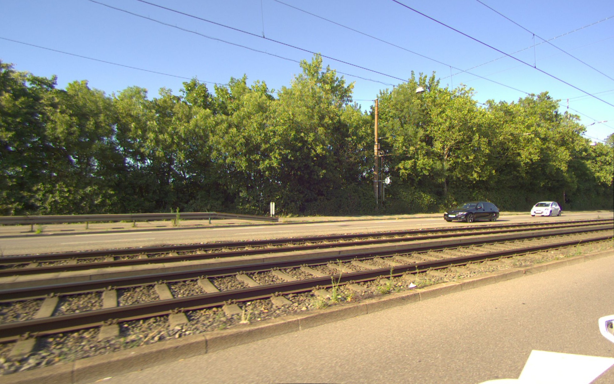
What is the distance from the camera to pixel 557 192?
58.7 meters

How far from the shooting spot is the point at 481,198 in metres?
43.8

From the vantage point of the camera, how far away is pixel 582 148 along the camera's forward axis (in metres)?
63.3

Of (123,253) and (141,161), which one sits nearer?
(123,253)

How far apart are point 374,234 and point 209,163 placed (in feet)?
51.0

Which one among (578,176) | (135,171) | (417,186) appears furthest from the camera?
(578,176)

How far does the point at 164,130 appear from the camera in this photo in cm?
2113

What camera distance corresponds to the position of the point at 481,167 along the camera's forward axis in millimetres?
40343

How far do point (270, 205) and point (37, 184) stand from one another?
12.8 meters

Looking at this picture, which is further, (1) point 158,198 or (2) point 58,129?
(1) point 158,198

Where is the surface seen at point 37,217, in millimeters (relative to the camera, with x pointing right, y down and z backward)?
(-11832, 969, -13709)

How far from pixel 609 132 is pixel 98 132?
105 m

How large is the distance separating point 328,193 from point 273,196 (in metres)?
6.20

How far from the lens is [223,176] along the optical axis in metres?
25.4

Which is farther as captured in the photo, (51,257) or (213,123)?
(213,123)

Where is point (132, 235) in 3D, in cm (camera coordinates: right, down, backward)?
(-707, 157, -1258)

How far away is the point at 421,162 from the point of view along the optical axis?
117 feet

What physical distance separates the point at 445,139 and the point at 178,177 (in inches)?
1190

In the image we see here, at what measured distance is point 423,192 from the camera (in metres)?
37.0

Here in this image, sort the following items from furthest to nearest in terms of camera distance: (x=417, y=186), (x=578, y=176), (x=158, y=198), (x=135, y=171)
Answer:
(x=578, y=176) → (x=417, y=186) → (x=158, y=198) → (x=135, y=171)

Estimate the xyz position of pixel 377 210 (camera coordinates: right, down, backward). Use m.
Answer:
(6.96, 1.60, -32.16)

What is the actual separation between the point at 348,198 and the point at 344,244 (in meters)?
21.4

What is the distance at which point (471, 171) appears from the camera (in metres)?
39.1
